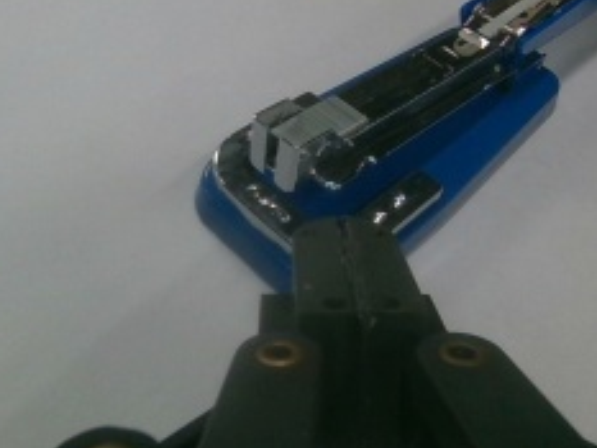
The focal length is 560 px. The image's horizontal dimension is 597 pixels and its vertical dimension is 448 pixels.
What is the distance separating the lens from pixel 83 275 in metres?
0.14

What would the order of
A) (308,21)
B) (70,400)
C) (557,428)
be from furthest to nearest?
(308,21) → (70,400) → (557,428)

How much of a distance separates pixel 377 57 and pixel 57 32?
0.404 ft

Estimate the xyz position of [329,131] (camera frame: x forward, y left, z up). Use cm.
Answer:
(13.5, -0.7, 2.2)

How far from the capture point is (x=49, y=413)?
0.12 metres

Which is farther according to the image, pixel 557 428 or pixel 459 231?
pixel 459 231

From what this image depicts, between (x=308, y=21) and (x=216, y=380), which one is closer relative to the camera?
(x=216, y=380)

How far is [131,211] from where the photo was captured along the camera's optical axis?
0.16 metres

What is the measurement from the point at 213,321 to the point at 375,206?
0.05 meters

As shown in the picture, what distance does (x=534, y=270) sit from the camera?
162 millimetres

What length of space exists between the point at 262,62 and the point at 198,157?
55mm

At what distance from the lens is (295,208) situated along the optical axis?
0.14m

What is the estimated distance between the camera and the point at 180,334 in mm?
138

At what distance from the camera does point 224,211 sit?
0.496 ft

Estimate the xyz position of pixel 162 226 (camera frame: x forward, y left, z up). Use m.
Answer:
(0.158, 0.039, -0.001)

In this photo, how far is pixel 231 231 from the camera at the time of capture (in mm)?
150

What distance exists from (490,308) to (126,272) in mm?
99
